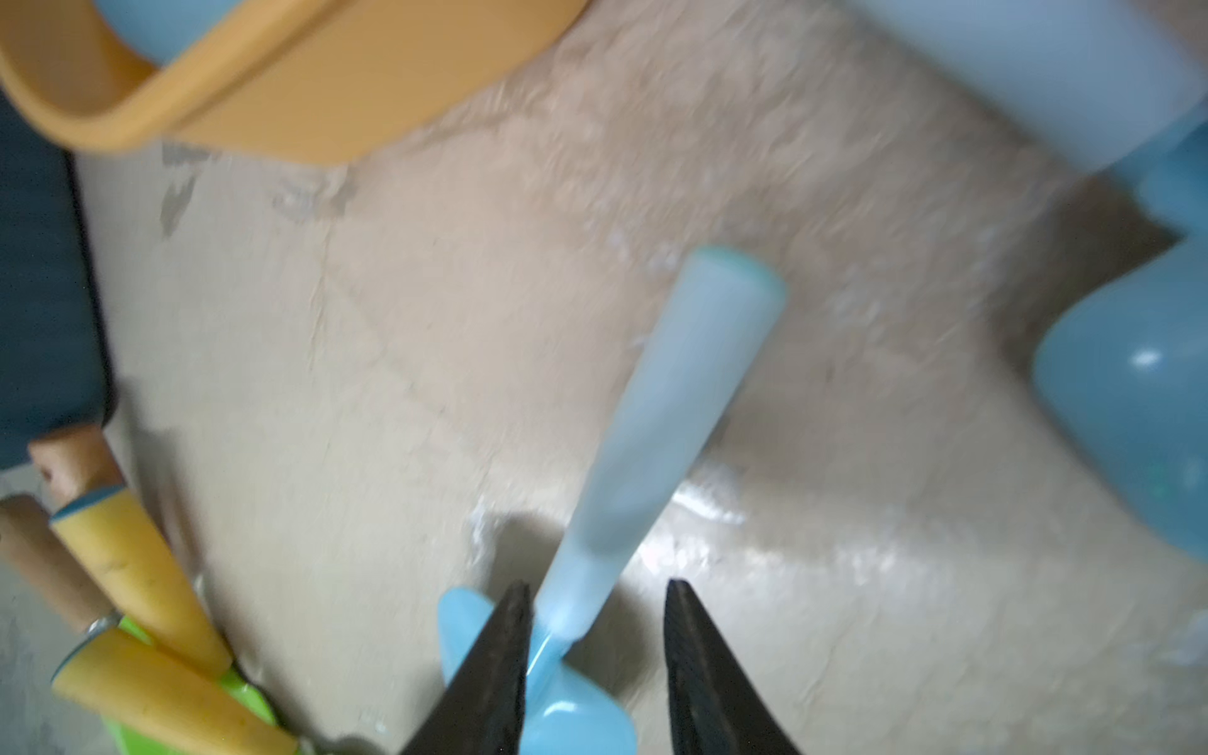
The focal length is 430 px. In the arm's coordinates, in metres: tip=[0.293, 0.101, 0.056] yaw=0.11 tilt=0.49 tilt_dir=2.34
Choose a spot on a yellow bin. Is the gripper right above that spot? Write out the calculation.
Yellow bin: pixel (307, 80)
Where the gripper would land: (617, 580)
Error right in the image ≈ -0.065 m
Error up in the image ≈ 0.111 m
Image right, in the arm's axes = (cos(yaw), sin(yaw)) = (cos(0.11), sin(0.11)) = (0.994, 0.110)
Image up, in the arm's axes = (-sin(yaw), cos(yaw)) = (-0.110, 0.994)
Move = error right · image right + error up · image up = -0.065 · (0.994, 0.110) + 0.111 · (-0.110, 0.994) = (-0.077, 0.103) m
Target = tip + move = (0.293, 0.101) + (-0.077, 0.103) = (0.216, 0.204) m
Distance to move = √((-0.077)² + 0.103²) = 0.129 m
Lined up (within 0.02 m)? 0.129 ≥ 0.02, so no
